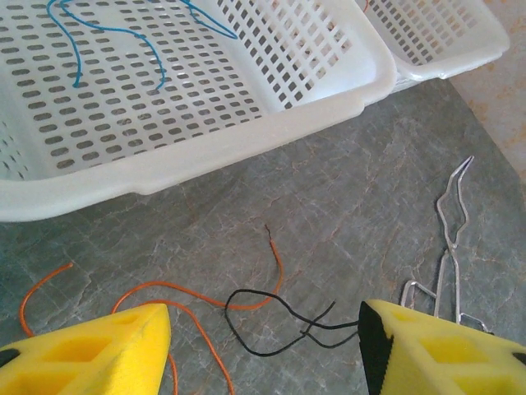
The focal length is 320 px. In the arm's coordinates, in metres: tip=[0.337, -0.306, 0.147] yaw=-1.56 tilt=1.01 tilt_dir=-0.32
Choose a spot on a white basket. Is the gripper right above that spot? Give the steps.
White basket: pixel (309, 58)
Where the gripper would land: (170, 343)
Gap right in the image: about 0.072 m
Gap up in the image: about 0.210 m
Image right, in the arm's axes = (cos(yaw), sin(yaw)) = (cos(-1.56), sin(-1.56)) = (0.011, -1.000)
Image up, in the arm's axes = (-sin(yaw), cos(yaw)) = (1.000, 0.011)
Move = gap right * image right + gap up * image up = 0.072 * (0.011, -1.000) + 0.210 * (1.000, 0.011) = (0.211, -0.070) m
Goal = tip + move = (0.337, -0.306) + (0.211, -0.070) = (0.548, -0.376) m
Length of the move = sqrt(0.211^2 + (-0.070)^2) = 0.222 m
Lined up (within 0.02 m)? 0.222 >= 0.02, so no
